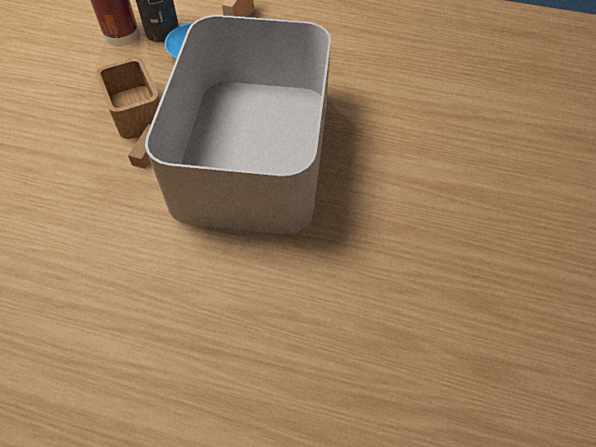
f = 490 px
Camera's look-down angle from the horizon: 57°
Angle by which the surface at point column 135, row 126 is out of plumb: 0°
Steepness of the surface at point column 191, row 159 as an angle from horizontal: 0°
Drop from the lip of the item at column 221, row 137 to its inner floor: 0.105m
